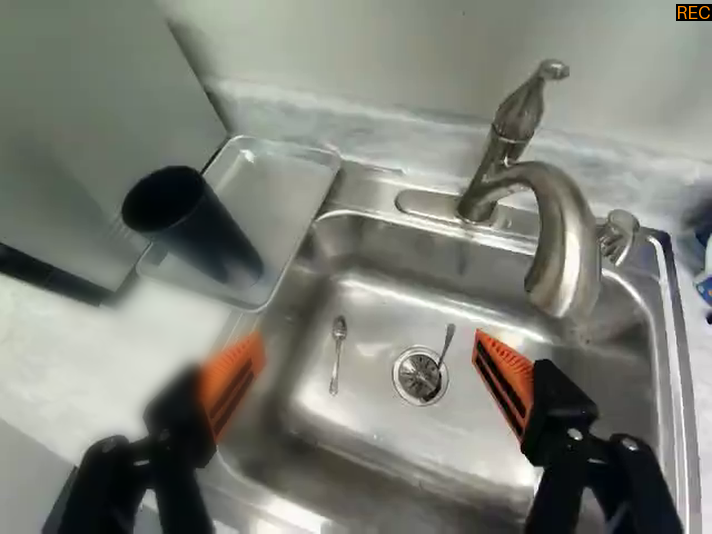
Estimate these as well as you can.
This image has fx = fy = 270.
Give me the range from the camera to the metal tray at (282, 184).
49.7 centimeters
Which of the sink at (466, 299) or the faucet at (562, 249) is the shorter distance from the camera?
The faucet
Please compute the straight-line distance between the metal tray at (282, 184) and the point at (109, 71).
25.5 centimeters
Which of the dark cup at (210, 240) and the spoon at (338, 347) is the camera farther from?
The spoon
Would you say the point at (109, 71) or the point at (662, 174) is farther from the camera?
The point at (662, 174)
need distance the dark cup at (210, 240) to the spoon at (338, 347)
35.1 centimeters
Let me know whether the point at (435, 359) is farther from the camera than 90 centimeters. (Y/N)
N
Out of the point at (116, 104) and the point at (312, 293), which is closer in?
The point at (116, 104)
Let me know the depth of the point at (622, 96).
32.8 centimeters
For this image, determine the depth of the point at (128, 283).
41.8 centimeters
